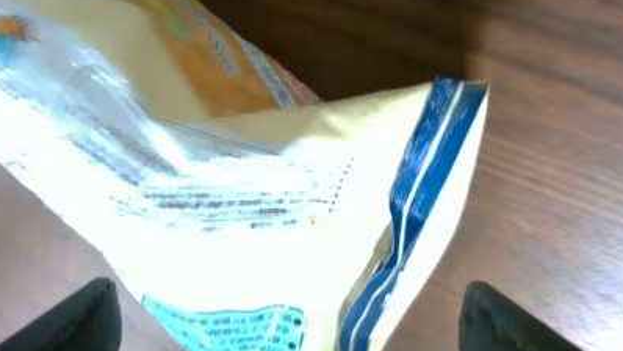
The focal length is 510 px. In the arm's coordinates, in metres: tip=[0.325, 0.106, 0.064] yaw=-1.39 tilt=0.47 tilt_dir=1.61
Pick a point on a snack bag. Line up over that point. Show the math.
Snack bag: pixel (251, 171)
Spot straight below the gripper: (397, 156)
Offset right in the picture ≈ -0.022 m
Offset up in the picture ≈ 0.012 m (measured parallel to the ground, though from here the point appears below the landing spot)
Picture right, in the arm's axes = (cos(yaw), sin(yaw)) = (cos(-1.39), sin(-1.39)) = (0.180, -0.984)
Picture up, in the arm's axes = (-sin(yaw), cos(yaw)) = (0.984, 0.180)
Move = offset right · picture right + offset up · picture up = -0.022 · (0.180, -0.984) + 0.012 · (0.984, 0.180) = (0.008, 0.024) m
Goal = tip + move = (0.325, 0.106) + (0.008, 0.024) = (0.333, 0.130) m
Distance to move = √(0.008² + 0.024²) = 0.025 m
Lined up before the move (within 0.02 m)? 0.025 ≥ 0.02, so no
